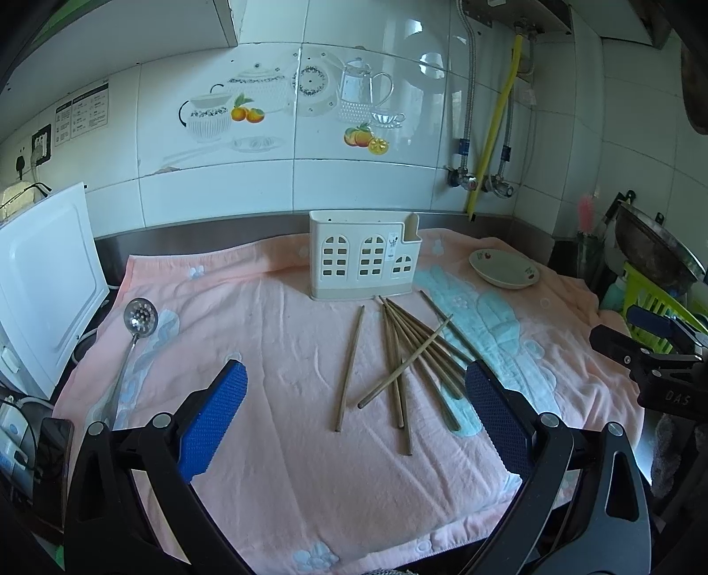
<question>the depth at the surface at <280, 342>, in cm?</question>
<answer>36.8 cm</answer>
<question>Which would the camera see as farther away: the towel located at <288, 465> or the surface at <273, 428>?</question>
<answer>The surface at <273, 428></answer>
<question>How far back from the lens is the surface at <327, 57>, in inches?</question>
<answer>15.1 in</answer>
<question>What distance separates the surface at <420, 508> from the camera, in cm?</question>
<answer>18.3 cm</answer>
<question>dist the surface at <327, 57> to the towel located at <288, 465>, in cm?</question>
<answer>63.5 cm</answer>
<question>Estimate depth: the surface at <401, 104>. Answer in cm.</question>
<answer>47.9 cm</answer>
